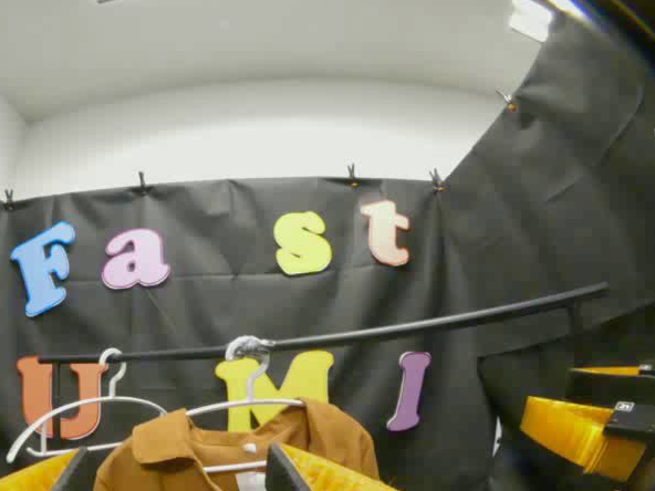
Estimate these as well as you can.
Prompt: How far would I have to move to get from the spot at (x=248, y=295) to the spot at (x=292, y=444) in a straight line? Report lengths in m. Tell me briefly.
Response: The segment joining the spot at (x=248, y=295) and the spot at (x=292, y=444) has a length of 0.652m.

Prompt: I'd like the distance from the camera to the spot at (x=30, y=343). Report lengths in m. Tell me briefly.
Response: The spot at (x=30, y=343) appears at a camera distance of 0.742m.

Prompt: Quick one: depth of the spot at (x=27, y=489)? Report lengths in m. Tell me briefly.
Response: The estimated depth of the spot at (x=27, y=489) from the camera is 0.054m.

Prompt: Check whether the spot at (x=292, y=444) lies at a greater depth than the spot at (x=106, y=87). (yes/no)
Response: No.

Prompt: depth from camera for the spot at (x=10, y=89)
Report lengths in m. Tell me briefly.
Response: In this image, the depth of the spot at (x=10, y=89) is roughly 1.670m.

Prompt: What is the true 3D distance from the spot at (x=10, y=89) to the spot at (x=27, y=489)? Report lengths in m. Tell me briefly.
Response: As the crow flies, the spot at (x=10, y=89) to the spot at (x=27, y=489) is 3.086m.

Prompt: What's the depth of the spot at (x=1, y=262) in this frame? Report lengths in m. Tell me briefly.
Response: Looking through the camera, the spot at (x=1, y=262) is about 0.823m away.

